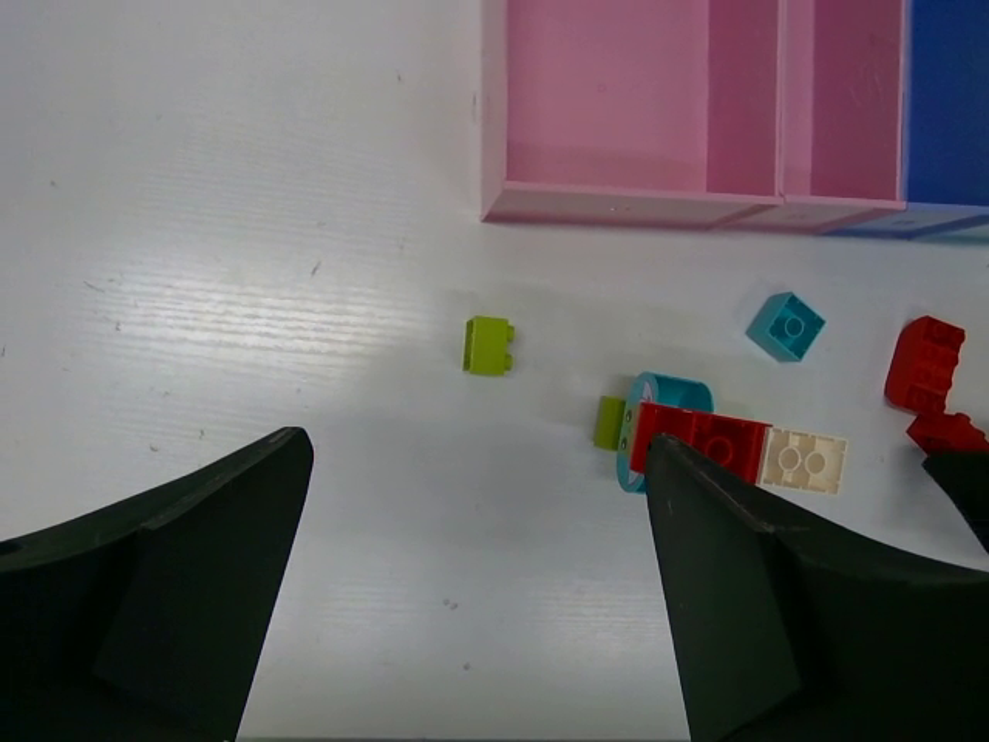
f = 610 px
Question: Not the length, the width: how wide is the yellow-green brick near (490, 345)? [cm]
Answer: about 2.4cm

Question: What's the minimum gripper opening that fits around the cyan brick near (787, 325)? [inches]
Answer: about 1.5in

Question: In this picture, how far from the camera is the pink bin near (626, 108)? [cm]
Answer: about 37.0cm

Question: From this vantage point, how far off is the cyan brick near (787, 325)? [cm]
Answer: about 37.6cm

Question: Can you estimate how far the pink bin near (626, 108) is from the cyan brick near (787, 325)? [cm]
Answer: about 16.7cm

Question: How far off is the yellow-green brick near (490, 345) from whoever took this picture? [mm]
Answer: about 332mm

